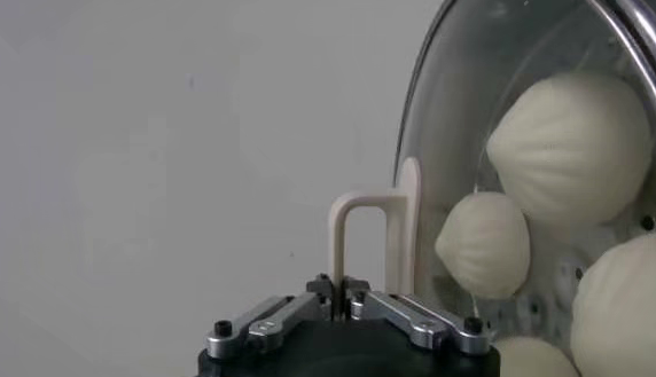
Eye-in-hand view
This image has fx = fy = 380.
<question>From this vantage point, how far off is the point at <407, 42>? (Unit: centimetres)</question>
<answer>48.6 centimetres.</answer>
<question>Hey, which is nearer the camera, the point at <489, 266> or the point at <108, 297>?</question>
<answer>The point at <489, 266>.</answer>
<question>Given 30 centimetres, is the point at <221, 41> nearer the camera than that?</question>
<answer>Nope.</answer>
<question>Is the point at <131, 352> nearer than 80 centimetres to the camera or not?</question>
<answer>Yep.</answer>
<question>What is the distance between the camera and the point at <96, 60>? (Unit: centimetres)</question>
<answer>47.2 centimetres.</answer>
